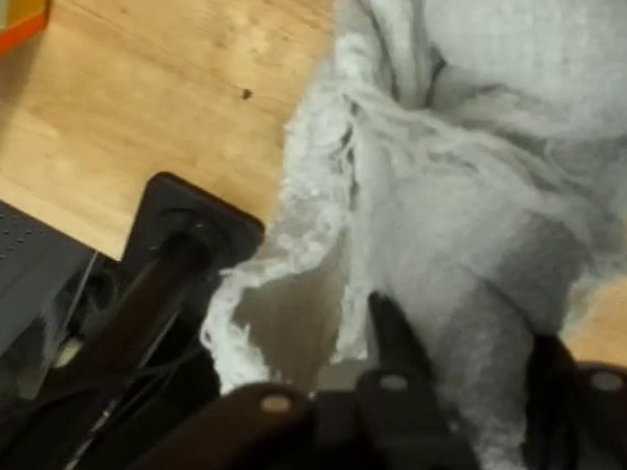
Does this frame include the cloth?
yes
